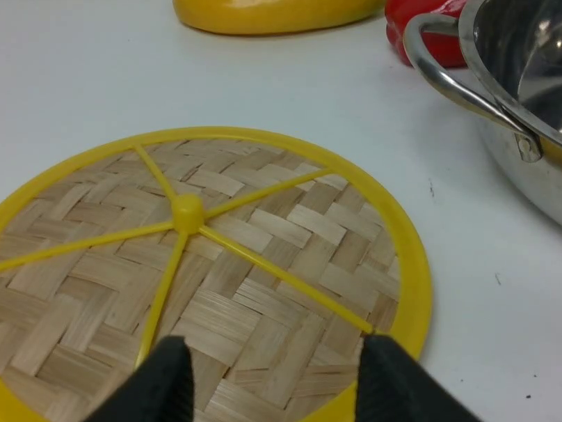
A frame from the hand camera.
The depth of the lid at x=234, y=264 is 273 mm.
The range from the camera to the spot at x=414, y=347 is 262 mm.
Between the spot at x=325, y=405 and the spot at x=319, y=264, the object deeper in the scene is the spot at x=319, y=264.
In this image, the depth of the spot at x=138, y=293 is roughly 263 mm.
Between the spot at x=59, y=395 and the spot at x=334, y=138, the one more in the foreground is the spot at x=59, y=395.
From the lens, the spot at x=94, y=0 is about 536 mm away.
